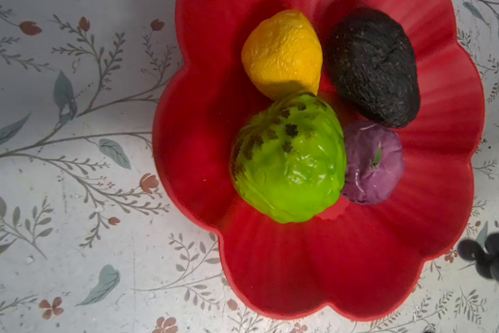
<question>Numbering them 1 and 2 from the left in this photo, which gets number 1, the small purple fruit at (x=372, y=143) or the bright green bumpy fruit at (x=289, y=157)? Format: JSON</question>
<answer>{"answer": "the bright green bumpy fruit"}</answer>
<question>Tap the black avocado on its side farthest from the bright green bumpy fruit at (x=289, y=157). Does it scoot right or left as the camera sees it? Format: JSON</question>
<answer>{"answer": "left"}</answer>
